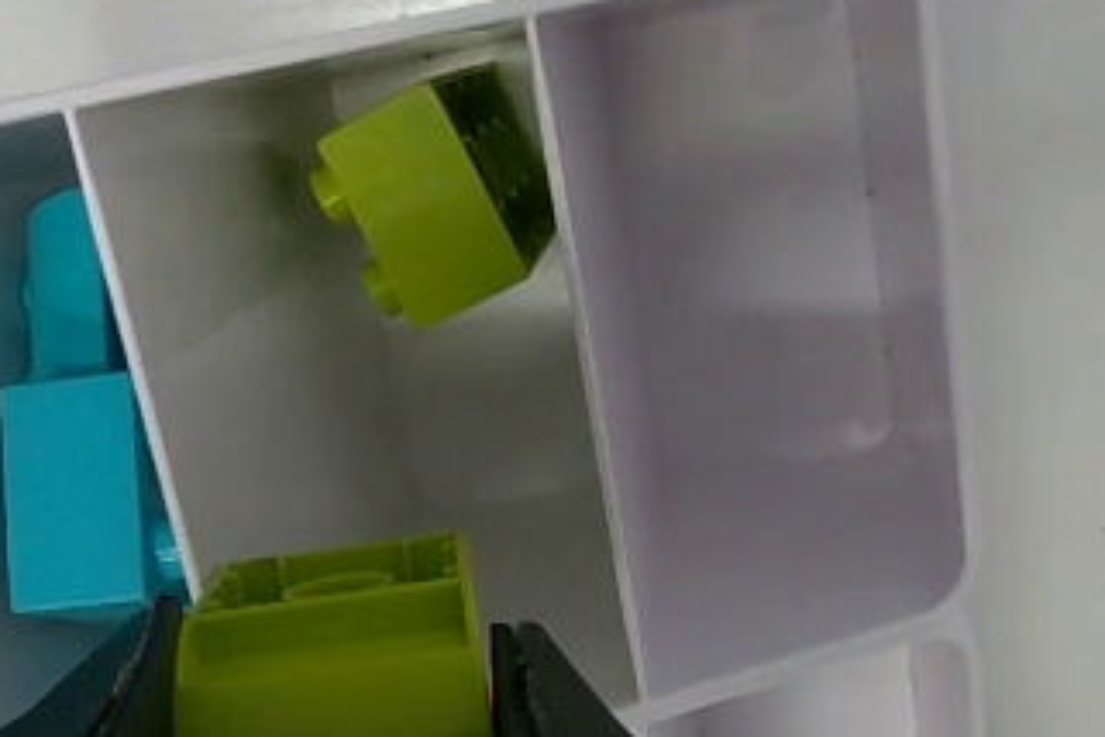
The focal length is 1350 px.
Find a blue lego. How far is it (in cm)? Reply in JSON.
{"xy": [94, 556], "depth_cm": 18.3}
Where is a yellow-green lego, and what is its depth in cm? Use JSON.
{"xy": [328, 669], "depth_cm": 13.0}
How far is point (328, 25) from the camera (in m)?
0.254
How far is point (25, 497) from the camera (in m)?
0.185
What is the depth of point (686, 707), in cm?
19.0
